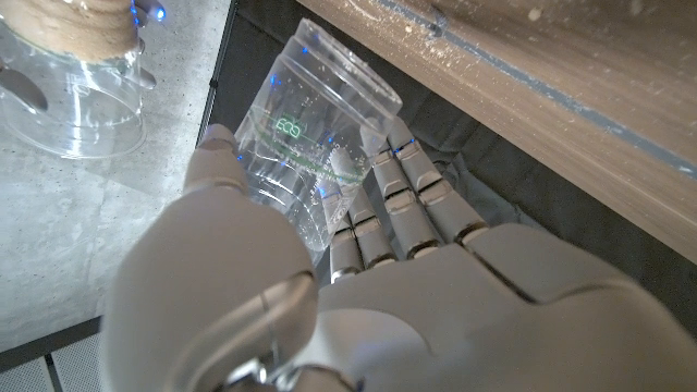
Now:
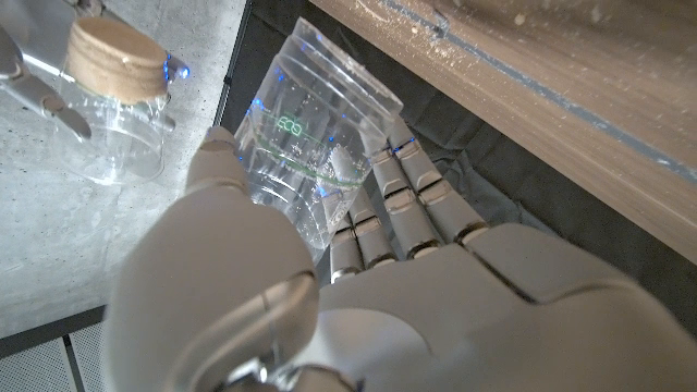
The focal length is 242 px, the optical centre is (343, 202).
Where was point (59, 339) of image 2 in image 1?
[40, 358]
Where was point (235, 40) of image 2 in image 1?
[221, 42]
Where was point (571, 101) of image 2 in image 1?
[583, 105]
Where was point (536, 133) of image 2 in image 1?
[536, 135]
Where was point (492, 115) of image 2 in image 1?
[489, 117]
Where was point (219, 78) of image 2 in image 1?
[205, 82]
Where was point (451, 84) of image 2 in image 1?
[446, 85]
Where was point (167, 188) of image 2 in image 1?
[153, 196]
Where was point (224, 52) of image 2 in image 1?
[209, 54]
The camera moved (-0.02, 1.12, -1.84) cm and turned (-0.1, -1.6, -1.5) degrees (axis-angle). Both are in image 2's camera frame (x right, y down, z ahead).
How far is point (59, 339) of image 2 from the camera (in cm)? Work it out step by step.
In image 1: (40, 358)
Lens distortion: small, but non-square pixels can throw off triangulation
Estimated depth ≈ 103.2 cm
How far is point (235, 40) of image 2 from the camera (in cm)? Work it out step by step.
In image 1: (221, 42)
Lens distortion: small, but non-square pixels can throw off triangulation
Estimated depth ≈ 83.6 cm
